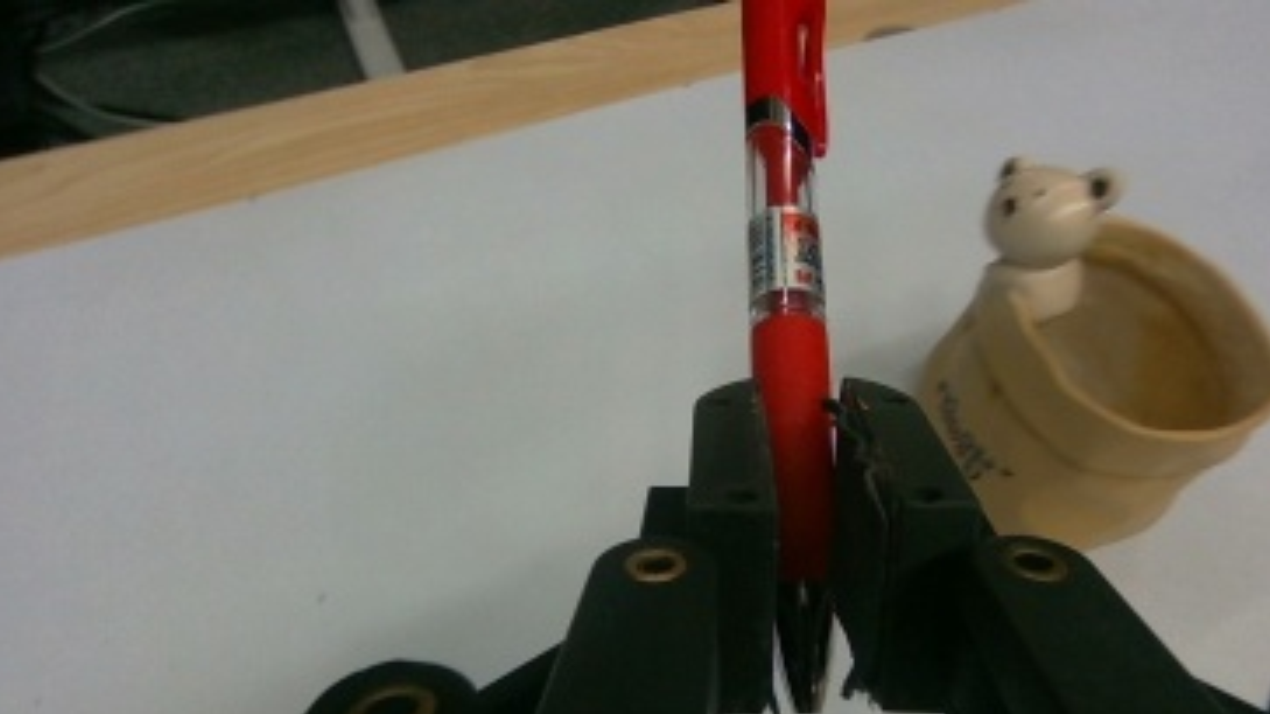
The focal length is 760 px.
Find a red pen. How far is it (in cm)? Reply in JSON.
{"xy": [792, 383], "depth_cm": 10.9}
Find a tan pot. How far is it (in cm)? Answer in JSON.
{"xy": [1089, 404], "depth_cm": 17.8}
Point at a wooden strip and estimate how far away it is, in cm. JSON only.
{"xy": [96, 187], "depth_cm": 33.5}
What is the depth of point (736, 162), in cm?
33.8
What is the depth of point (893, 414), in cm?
9.7
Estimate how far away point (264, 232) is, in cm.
29.6
